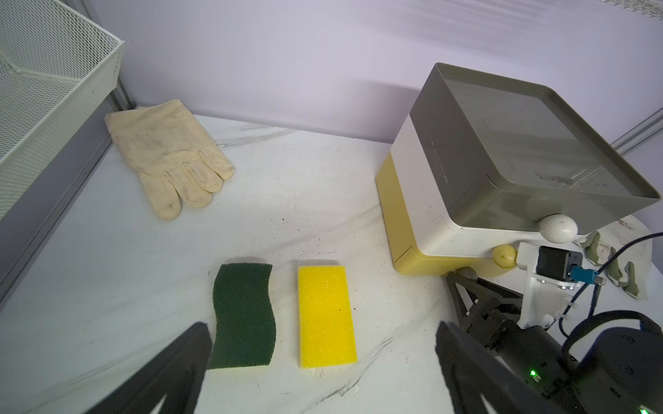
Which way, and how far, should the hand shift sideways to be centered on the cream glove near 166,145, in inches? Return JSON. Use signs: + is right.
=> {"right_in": -11}
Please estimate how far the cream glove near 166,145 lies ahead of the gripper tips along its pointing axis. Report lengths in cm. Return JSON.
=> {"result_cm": 35}
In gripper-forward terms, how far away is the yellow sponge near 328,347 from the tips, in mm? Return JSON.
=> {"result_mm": 115}
